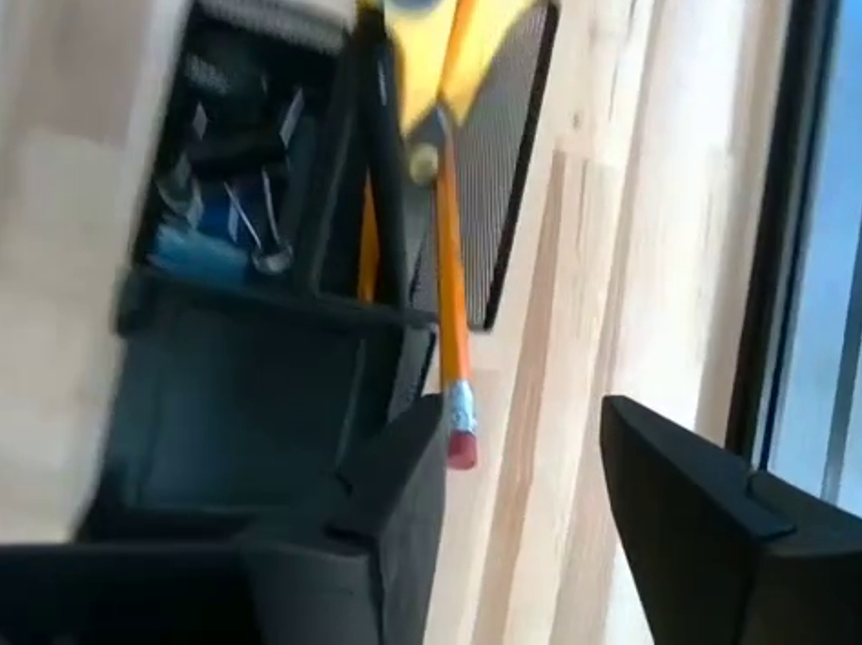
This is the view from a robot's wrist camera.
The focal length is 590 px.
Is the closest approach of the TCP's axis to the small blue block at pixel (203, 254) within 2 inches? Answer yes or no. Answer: No
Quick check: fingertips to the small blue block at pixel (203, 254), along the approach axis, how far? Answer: 122 millimetres
